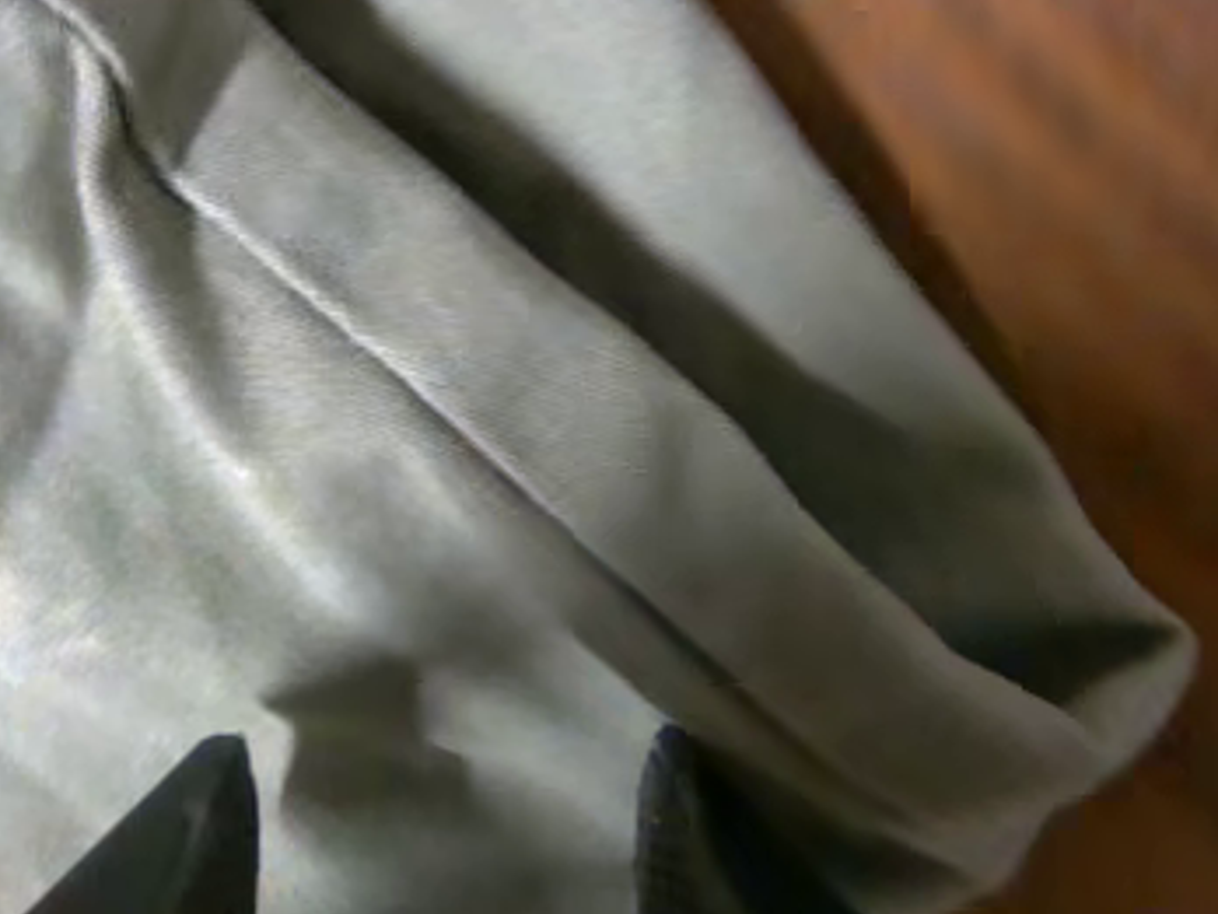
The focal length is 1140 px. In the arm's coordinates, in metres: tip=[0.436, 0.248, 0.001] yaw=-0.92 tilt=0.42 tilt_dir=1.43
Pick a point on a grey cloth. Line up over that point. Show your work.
Grey cloth: at (131, 306)
Where the gripper would land: (469, 797)
Gap right in the picture ≈ -0.033 m
Gap up in the picture ≈ 0.043 m
Picture right, in the arm's axes = (cos(yaw), sin(yaw)) = (cos(-0.92), sin(-0.92)) = (0.606, -0.796)
Picture up, in the arm's axes = (-sin(yaw), cos(yaw)) = (0.796, 0.606)
Move = gap right · picture right + gap up · picture up = -0.033 · (0.606, -0.796) + 0.043 · (0.796, 0.606) = (0.014, 0.052) m
Target = tip + move = (0.436, 0.248) + (0.014, 0.052) = (0.450, 0.300) m
Distance to move = √(0.014² + 0.052²) = 0.054 m
Lined up before moving (within 0.02 m)? 0.054 ≥ 0.02, so no
